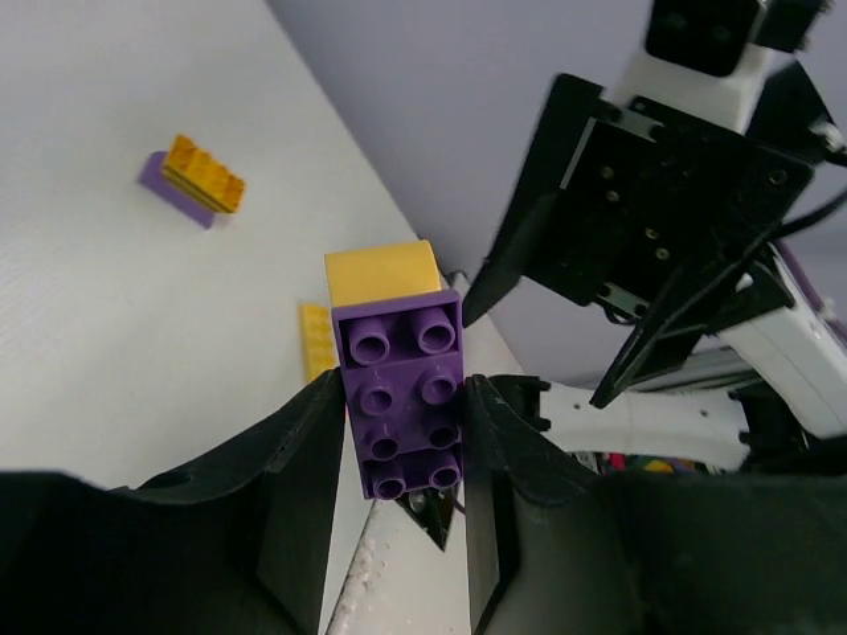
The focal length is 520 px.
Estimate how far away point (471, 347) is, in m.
0.767
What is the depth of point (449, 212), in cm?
74.2
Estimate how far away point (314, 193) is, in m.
0.557
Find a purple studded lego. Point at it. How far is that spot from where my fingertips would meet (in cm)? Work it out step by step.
Where the fingertips would meet: at (399, 384), depth ~ 14.9 cm
Purple studded lego: at (404, 398), depth ~ 13.2 cm
Forward = object depth - fingertip depth = 13.2 - 14.9 = -1.7 cm
Right of the fingertips ~ 0.2 cm
Down from the fingertips ~ 0.2 cm
Total distance = sqrt(forward**2 + right**2 + down**2) = sqrt((-1.7)**2 + 0.2**2 + 0.2**2) = 1.7 cm
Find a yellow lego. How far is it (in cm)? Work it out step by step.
Position in the image: (385, 277)
Opposite edges: (327, 281), (435, 264)
Apparent size = sqrt((435 - 327)**2 + (281 - 264)**2) = 109 px
Real size ~ 3.1 cm
Depth = focal length * real size / apparent size = 520 * 3.1 / 109 = 14.8 cm
